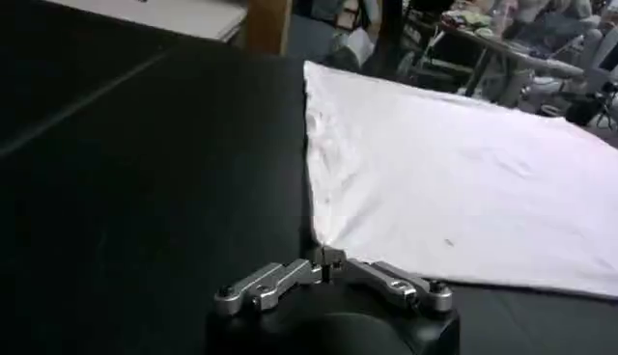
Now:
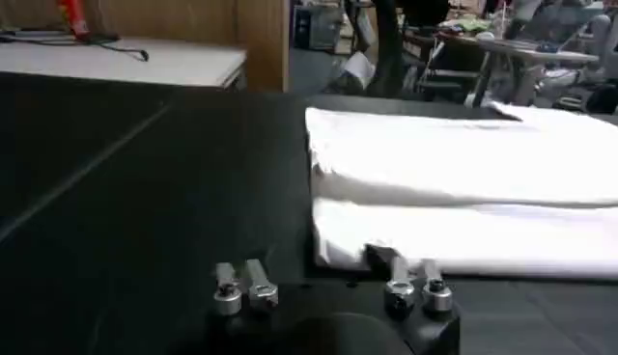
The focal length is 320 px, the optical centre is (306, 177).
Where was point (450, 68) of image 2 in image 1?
[446, 59]
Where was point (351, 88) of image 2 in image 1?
[346, 63]
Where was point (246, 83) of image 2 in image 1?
[245, 43]
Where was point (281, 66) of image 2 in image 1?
[281, 29]
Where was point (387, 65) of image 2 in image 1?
[386, 45]
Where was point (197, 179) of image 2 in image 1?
[193, 124]
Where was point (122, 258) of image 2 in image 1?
[123, 181]
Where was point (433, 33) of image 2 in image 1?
[435, 20]
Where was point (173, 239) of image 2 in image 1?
[170, 172]
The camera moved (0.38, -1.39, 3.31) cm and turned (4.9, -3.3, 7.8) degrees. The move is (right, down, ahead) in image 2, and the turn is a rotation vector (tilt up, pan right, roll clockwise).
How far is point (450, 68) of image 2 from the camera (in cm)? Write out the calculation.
Match in image 1: (446, 59)
Lens distortion: small
With the camera's turn undone = (446, 59) rotated by (-4.9, 3.3, -7.8) degrees = (448, 68)
Parallax in x = 448 − 450 = -2 px, too small to triangulate
Depth by eye ≈ 377.1 cm
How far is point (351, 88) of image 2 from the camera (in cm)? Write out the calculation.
Match in image 1: (346, 63)
Lens distortion: small
With the camera's turn undone = (346, 63) rotated by (-4.9, 3.3, -7.8) degrees = (350, 87)
Parallax in x = 350 − 351 = -1 px, too small to triangulate
Depth by eye ≈ 367.9 cm
